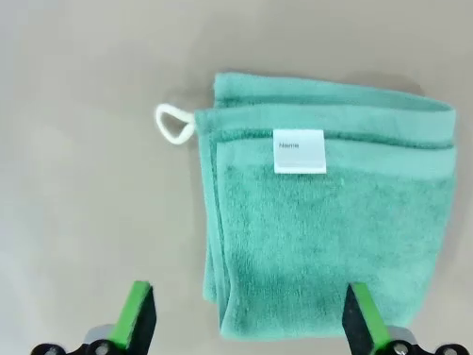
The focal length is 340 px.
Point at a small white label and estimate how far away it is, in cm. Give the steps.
Location: (299, 149)
Endpoints: (273, 151), (324, 151)
Size in pixels = 324 - 273 = 51 px
Actual size: about 3.2 cm
Distance from the camera = focal length * actual size / size in pixels = 340 * 3.2 / 51 = 21.3 cm
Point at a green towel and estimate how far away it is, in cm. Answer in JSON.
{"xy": [293, 237], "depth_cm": 23.5}
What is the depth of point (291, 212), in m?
0.229
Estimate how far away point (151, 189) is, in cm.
25.2
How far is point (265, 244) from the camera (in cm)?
23.7
